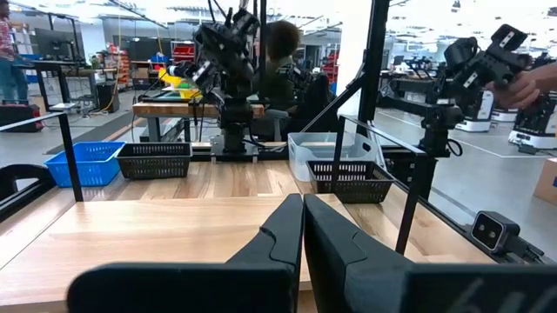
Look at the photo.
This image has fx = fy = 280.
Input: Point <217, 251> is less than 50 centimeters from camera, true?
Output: Yes
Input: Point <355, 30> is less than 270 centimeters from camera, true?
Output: No
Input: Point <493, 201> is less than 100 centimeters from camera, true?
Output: No
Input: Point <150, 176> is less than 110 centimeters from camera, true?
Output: Yes
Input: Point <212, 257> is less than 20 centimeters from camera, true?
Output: No
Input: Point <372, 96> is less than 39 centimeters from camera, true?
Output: No
